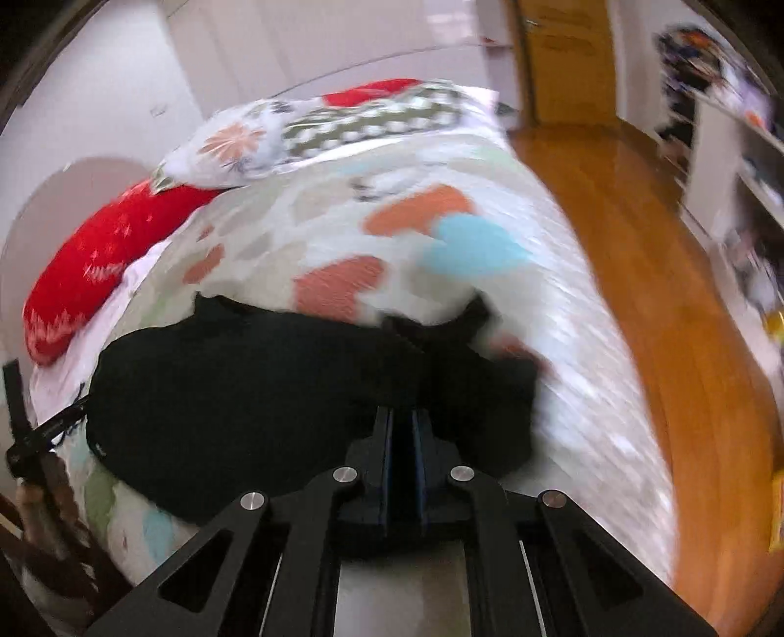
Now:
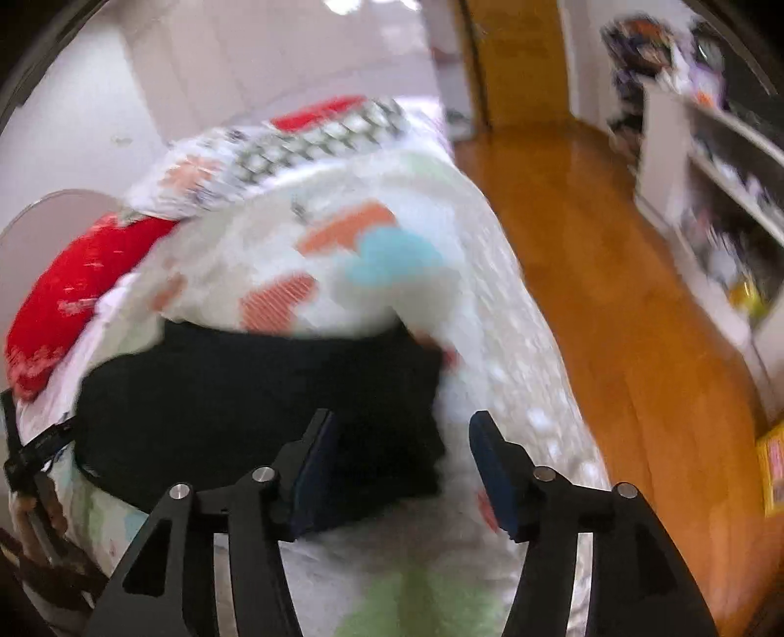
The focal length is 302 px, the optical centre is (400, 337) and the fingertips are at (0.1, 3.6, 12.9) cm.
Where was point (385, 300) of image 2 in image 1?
[466, 293]
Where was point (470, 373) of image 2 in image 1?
[563, 387]
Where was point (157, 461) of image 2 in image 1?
[186, 447]
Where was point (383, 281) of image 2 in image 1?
[463, 272]
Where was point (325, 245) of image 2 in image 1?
[394, 229]
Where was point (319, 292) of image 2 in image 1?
[388, 278]
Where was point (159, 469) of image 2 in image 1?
[189, 456]
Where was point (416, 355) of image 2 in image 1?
[508, 361]
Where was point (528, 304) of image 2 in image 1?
[606, 313]
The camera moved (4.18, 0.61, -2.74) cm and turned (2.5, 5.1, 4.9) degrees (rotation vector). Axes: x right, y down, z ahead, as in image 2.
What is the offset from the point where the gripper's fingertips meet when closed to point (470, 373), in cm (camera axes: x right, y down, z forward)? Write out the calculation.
In image 1: (563, 387)
Lens distortion: too large to triangulate
Estimated depth ≈ 20.7 cm
Right of the camera = (x − centre x) × depth ÷ focal length = (470 − 400) × 20.7 ÷ 302 = 4.8 cm
Down from the camera = (y − centre y) × depth ÷ focal length = (373 − 337) × 20.7 ÷ 302 = 2.5 cm
From the fingertips = (right, down, depth) − fingertips = (4.8, 2.5, 20.7) − (0.1, 3.6, 12.9) = (4.7, -1.1, 7.8) cm
Between the fingers? no
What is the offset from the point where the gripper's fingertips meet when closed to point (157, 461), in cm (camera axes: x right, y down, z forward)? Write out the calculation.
In image 1: (186, 447)
Lens distortion: too large to triangulate
Estimated depth ≈ 17.7 cm
Right of the camera ≈ -20.5 cm
Down from the camera ≈ 10.5 cm
From the fingertips = (right, down, depth) − fingertips = (-20.5, 10.5, 17.7) − (0.1, 3.6, 12.9) = (-20.6, 6.9, 4.8) cm
Between the fingers? no
